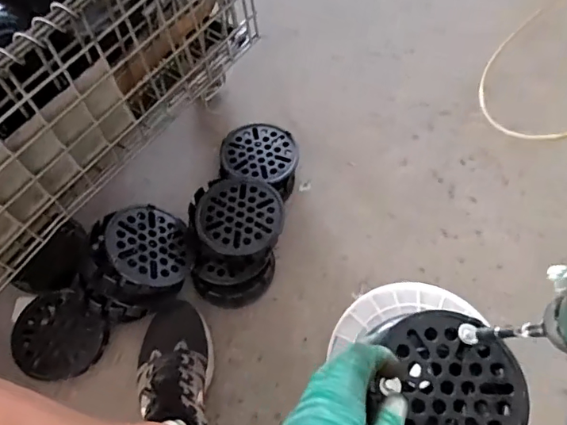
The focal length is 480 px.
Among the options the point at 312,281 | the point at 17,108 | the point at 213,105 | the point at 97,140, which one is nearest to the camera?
the point at 17,108

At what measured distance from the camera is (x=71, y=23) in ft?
1.65

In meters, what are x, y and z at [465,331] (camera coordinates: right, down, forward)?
(0.168, 0.109, 0.452)

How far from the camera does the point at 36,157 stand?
55.1 cm

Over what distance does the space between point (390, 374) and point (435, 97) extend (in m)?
0.66

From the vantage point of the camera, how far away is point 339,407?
392mm

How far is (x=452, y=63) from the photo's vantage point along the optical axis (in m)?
1.02

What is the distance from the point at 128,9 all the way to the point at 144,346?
0.45 m

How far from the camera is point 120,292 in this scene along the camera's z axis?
2.228 ft

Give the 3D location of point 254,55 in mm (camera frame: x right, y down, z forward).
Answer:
(-57, -303, 920)

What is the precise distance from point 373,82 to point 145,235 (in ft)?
1.68

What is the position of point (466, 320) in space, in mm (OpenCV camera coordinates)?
(171, 101, 456)

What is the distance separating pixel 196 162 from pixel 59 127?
33.0cm

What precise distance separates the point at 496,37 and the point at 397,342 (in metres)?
0.84

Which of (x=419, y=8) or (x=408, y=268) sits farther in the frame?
(x=419, y=8)

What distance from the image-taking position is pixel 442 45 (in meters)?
1.03

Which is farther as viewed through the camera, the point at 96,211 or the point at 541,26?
the point at 541,26

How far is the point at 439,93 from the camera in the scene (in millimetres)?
948

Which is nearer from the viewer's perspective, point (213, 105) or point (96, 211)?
point (96, 211)

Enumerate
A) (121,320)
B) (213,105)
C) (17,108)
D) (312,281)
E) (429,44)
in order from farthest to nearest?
(429,44), (213,105), (312,281), (121,320), (17,108)

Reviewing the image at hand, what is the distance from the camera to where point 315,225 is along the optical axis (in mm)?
834

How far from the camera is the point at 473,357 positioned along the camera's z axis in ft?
1.46

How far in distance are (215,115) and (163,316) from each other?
0.38m
